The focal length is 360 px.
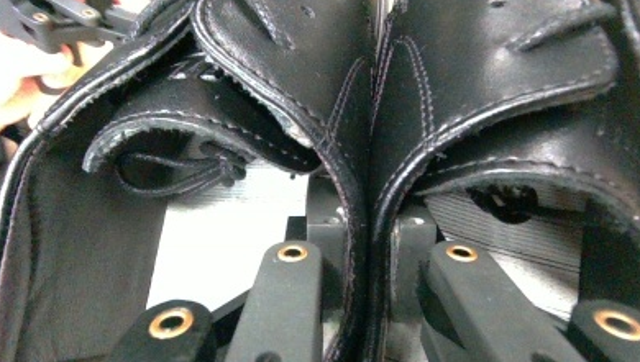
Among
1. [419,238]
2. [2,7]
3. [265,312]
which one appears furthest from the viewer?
[2,7]

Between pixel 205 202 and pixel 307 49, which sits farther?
pixel 205 202

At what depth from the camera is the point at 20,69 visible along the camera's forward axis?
229 mm

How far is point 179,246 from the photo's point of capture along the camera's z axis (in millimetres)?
199

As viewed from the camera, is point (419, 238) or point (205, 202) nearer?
point (419, 238)

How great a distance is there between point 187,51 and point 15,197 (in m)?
0.064

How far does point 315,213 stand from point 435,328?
0.035 metres

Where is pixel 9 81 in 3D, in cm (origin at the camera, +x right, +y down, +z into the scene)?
(-20.3, -6.5, 23.5)

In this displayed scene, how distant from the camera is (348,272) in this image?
0.276 ft

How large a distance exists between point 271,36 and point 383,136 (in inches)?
1.51

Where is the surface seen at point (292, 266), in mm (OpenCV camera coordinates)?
(-5, 16, 69)

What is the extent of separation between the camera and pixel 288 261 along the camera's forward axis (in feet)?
0.233

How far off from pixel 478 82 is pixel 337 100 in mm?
33

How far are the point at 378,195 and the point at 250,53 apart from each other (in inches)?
1.75

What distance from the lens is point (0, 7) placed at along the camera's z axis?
0.191 m

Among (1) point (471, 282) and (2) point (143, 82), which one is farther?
(2) point (143, 82)

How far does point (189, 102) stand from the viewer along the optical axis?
85 millimetres

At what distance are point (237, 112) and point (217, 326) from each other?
0.049 m

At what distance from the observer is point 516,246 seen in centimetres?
15.5

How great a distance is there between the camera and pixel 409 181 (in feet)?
0.263

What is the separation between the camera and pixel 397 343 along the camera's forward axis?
119 millimetres

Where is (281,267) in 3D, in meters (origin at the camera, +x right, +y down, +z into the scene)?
(-0.007, 0.017, 0.069)

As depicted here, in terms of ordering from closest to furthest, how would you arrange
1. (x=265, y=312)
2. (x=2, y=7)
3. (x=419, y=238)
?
(x=265, y=312) → (x=419, y=238) → (x=2, y=7)
